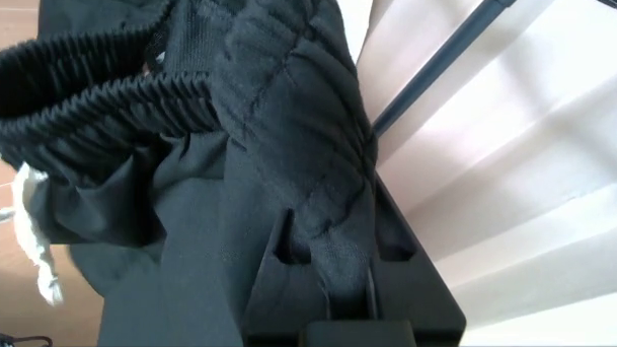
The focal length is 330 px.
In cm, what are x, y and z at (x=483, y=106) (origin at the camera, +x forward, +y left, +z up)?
(52.5, -28.3, 10.9)

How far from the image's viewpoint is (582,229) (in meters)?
0.493

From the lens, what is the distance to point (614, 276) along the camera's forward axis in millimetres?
484

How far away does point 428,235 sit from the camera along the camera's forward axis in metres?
0.710

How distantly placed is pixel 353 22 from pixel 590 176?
42.8 centimetres

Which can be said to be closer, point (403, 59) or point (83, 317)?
point (403, 59)

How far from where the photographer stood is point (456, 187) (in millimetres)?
634

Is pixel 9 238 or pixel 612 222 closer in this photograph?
pixel 612 222

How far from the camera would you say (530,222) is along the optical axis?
0.545 m

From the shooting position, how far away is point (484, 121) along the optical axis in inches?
21.13

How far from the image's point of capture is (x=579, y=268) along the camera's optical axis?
51.8cm

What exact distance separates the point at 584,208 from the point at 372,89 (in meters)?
0.416

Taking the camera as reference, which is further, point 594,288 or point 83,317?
point 83,317

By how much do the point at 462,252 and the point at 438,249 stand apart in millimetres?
54

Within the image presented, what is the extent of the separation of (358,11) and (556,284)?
1.883 ft

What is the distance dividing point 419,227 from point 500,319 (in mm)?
234

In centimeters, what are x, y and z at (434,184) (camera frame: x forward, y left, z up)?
(66.9, -25.7, -2.2)

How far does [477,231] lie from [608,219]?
197mm

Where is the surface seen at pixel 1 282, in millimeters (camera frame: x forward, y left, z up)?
(848, 820, -291)

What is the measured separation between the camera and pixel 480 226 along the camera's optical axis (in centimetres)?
61.3

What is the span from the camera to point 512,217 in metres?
0.565
